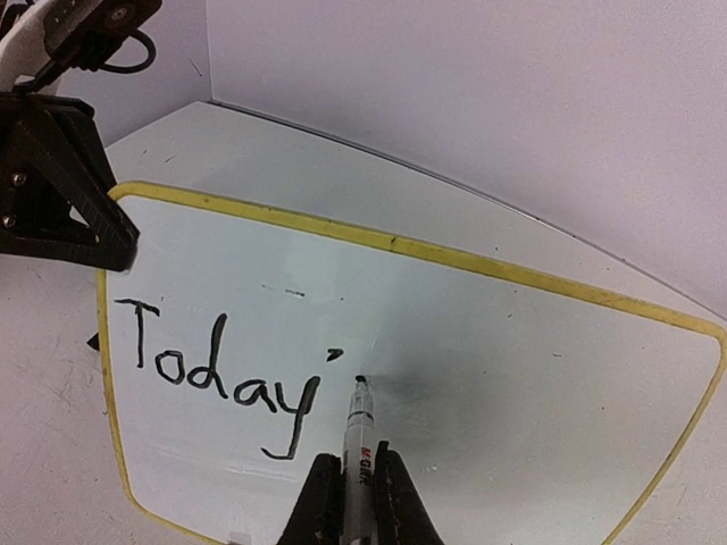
[request] From the camera, how far is the point at (520, 192)?
[reply] That's 55.0 cm.
[request] From the camera, how far is the point at (532, 480)?
[reply] That's 15.1 cm.
[request] From the camera, how far is the point at (281, 173)?
[reply] That's 53.6 cm.
[request] From the camera, how far is the point at (158, 85)?
[reply] That's 64.9 cm.
[request] From the camera, how far is the point at (91, 444)?
[reply] That's 24.9 cm.
[request] From the camera, how far is the point at (22, 325)?
[reply] That's 31.3 cm.
[request] In this picture, how far from the camera is the point at (327, 413)?
[reply] The camera is 15.2 cm from the point at (327, 413).
[request] The point at (91, 444) and the point at (22, 325): distance?
[reply] Roughly 17.8 cm in a straight line.
